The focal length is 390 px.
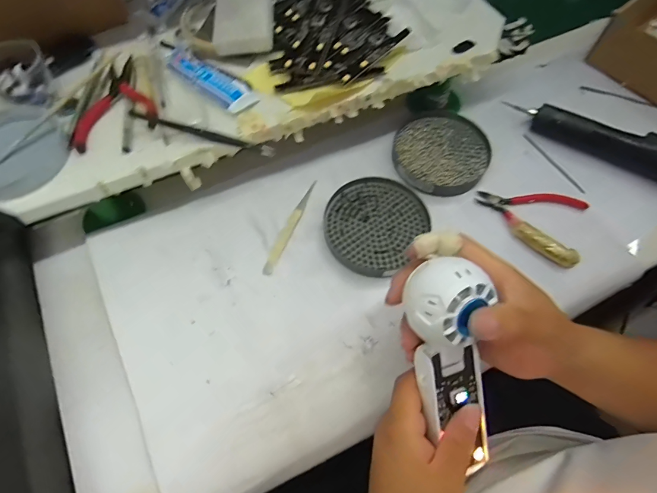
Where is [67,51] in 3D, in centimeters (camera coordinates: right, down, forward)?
(-31.9, -23.8, 46.9)

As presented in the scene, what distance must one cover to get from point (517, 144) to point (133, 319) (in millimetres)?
489

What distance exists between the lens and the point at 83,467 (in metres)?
0.328

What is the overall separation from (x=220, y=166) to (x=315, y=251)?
0.159 meters

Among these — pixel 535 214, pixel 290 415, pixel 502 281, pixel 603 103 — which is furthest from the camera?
pixel 603 103

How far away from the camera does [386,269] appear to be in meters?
0.400

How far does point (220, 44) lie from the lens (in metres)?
0.402

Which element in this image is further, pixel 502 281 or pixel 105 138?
pixel 105 138

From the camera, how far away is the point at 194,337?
379mm

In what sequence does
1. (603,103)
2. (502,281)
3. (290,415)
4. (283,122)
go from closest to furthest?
(502,281) → (290,415) → (283,122) → (603,103)

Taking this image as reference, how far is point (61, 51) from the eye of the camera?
0.466 m

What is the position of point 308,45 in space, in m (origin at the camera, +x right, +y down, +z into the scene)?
(-0.021, -0.211, 0.406)

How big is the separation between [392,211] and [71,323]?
349 mm

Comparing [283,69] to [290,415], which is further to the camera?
[283,69]

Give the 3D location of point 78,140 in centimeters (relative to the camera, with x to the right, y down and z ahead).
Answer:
(-23.8, -10.1, 36.3)

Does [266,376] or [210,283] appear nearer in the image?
[266,376]

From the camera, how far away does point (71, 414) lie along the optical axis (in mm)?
345

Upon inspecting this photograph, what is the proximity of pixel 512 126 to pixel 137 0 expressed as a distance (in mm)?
499

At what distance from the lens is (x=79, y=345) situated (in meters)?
0.367

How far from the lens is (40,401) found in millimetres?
340

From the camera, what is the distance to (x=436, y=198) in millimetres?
450

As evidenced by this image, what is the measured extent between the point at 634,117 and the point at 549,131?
0.150 meters

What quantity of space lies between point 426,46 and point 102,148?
0.361m
